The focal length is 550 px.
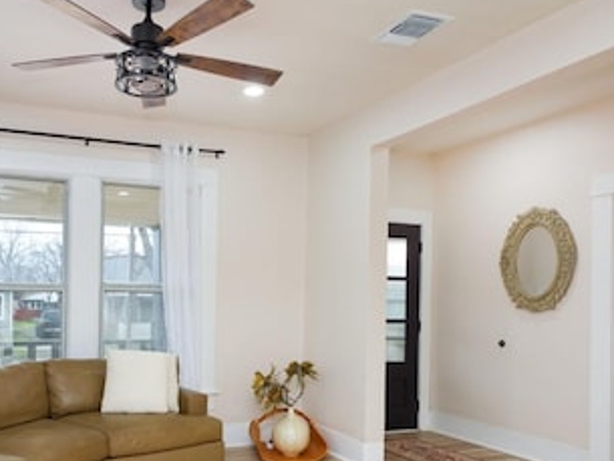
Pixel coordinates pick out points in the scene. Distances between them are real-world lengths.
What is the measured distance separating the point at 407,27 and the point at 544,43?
2.33ft

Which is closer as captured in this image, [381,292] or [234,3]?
[234,3]

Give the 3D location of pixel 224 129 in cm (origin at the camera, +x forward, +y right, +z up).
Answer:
(504, -77, 88)

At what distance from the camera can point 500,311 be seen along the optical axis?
5.32m

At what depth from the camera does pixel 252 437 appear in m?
4.62

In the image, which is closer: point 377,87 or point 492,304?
point 377,87

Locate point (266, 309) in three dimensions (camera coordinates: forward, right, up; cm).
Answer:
(506, -40, -74)

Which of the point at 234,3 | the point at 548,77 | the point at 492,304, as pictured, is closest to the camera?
the point at 234,3

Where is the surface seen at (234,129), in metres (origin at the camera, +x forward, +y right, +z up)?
(5.07, -0.69, 0.88)

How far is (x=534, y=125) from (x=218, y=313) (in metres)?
3.10

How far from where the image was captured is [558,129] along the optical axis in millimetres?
4980

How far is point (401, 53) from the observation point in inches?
145

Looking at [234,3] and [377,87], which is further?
[377,87]

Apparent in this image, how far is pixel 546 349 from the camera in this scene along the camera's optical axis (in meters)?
4.86

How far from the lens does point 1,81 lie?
374 centimetres

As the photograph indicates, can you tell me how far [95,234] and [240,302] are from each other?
1.41 metres

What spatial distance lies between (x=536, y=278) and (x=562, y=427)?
1218 millimetres

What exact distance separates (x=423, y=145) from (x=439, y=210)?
2.32ft

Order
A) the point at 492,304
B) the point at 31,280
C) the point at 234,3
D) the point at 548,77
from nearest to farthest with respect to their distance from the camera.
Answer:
the point at 234,3 → the point at 548,77 → the point at 31,280 → the point at 492,304

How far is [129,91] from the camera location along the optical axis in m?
2.77

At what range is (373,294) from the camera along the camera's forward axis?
4457 mm

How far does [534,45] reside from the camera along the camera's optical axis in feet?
11.1

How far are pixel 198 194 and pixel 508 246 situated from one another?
9.04 feet
